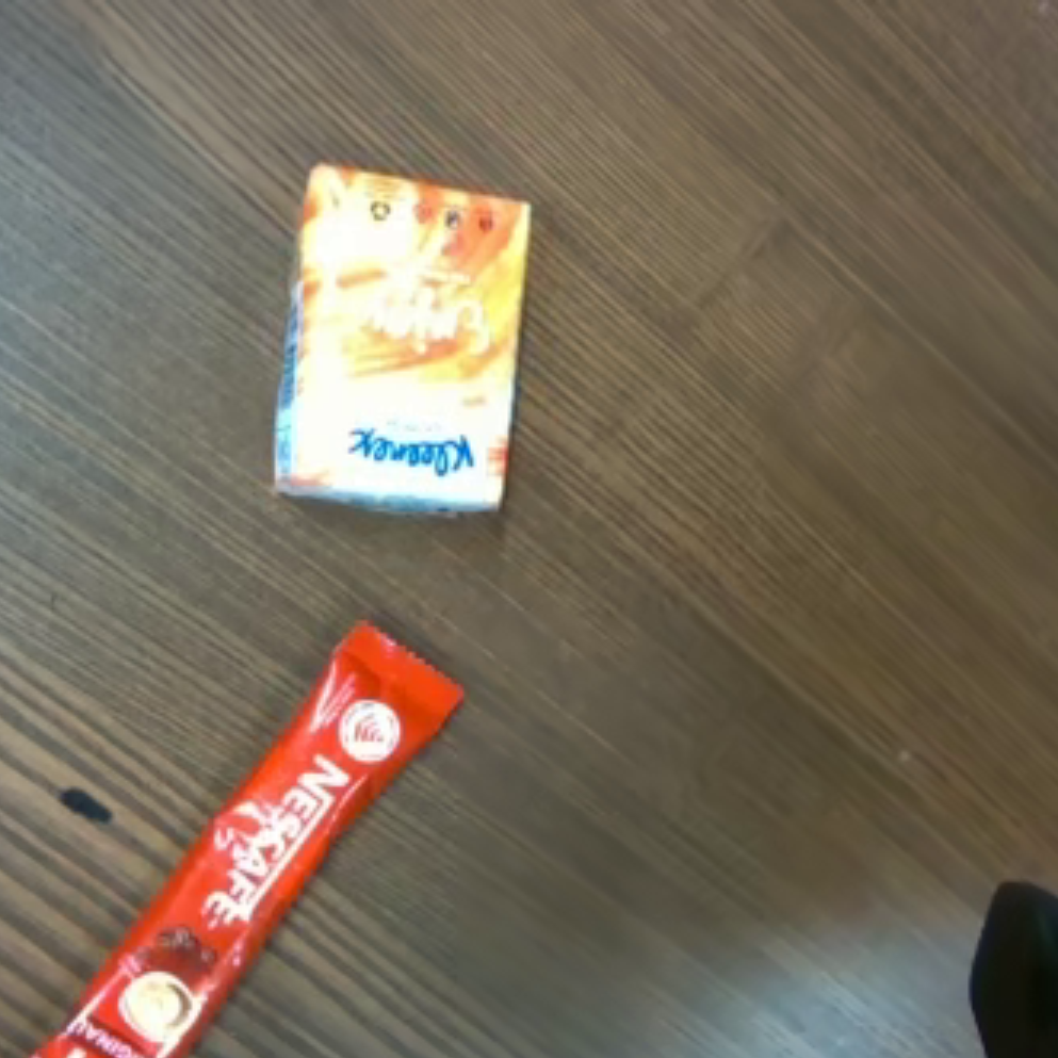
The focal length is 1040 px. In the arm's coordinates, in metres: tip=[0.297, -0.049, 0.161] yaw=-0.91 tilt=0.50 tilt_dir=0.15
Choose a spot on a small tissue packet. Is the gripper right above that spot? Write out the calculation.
Small tissue packet: pixel (404, 340)
Where the gripper would land: (275, 694)
Gap right in the image ≈ 0.027 m
Gap up in the image ≈ 0.085 m
Image right, in the arm's axes = (cos(yaw), sin(yaw)) = (cos(-0.91), sin(-0.91)) = (0.614, -0.790)
Image up, in the arm's axes = (-sin(yaw), cos(yaw)) = (0.790, 0.614)
Move = gap right × image right + gap up × image up = 0.027 × (0.614, -0.790) + 0.085 × (0.790, 0.614) = (0.084, 0.031) m
Goal = tip + move = (0.297, -0.049) + (0.084, 0.031) = (0.381, -0.018) m
Length of the move = √(0.084² + 0.031²) = 0.090 m
Lined up (within 0.02 m)? 0.090 ≥ 0.02, so no
